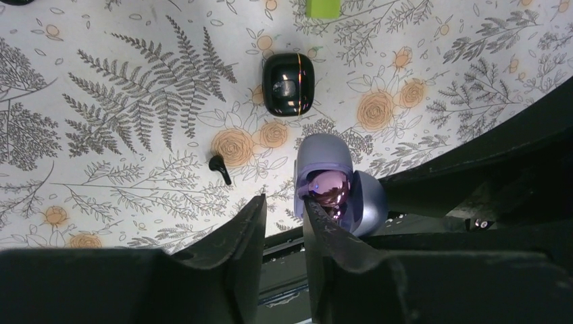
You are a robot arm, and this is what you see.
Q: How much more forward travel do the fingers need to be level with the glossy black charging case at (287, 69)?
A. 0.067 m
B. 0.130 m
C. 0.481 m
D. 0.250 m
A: B
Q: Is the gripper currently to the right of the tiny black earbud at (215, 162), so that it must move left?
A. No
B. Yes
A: B
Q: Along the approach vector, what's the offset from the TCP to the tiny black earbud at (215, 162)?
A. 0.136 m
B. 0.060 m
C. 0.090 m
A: C
